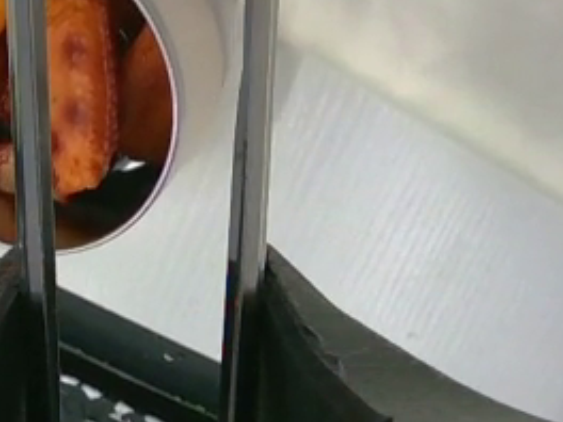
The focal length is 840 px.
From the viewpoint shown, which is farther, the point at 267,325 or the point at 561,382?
the point at 561,382

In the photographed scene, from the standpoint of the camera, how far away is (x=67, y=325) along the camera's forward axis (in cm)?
38.6

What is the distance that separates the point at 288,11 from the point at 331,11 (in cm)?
1.5

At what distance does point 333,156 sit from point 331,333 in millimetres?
224

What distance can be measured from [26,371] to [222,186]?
0.23 meters

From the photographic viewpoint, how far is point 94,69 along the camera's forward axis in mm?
270

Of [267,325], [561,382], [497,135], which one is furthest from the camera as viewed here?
[561,382]

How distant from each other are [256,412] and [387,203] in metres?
0.21

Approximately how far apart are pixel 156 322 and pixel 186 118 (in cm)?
13.2

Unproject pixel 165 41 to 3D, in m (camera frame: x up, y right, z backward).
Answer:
(0.051, -0.035, -0.248)

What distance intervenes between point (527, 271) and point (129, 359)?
17.8 cm

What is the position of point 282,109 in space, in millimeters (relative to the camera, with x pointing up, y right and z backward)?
(39, 0, -319)

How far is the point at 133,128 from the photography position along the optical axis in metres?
0.29

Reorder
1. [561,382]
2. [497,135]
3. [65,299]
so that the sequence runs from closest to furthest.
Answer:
[497,135] → [561,382] → [65,299]

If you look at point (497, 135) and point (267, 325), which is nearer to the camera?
point (267, 325)

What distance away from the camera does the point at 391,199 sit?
12.77 inches

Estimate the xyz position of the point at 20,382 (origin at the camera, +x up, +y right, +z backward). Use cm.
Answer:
(-2.2, -3.4, -10.5)

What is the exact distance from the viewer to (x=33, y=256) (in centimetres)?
12.5

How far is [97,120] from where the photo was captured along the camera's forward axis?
276 mm

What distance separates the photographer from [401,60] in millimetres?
287

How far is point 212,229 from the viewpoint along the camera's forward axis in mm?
345

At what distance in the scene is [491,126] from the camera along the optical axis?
291mm
